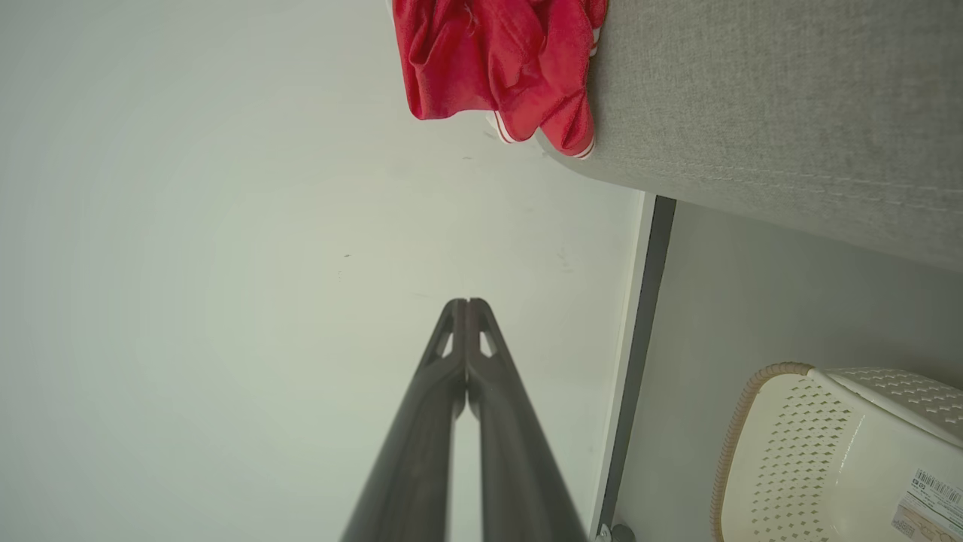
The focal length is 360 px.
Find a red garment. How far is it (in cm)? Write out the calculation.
Location: (496, 53)
Edges: (404, 78), (585, 78)
Size in pixels = 585 - 404 = 181 px
Real size ≈ 12.1 cm
Depth = focal length × real size / size in pixels = 360 × 12.1 / 181 = 24.1 cm
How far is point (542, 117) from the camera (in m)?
0.270
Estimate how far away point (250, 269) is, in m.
0.615
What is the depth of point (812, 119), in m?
0.124
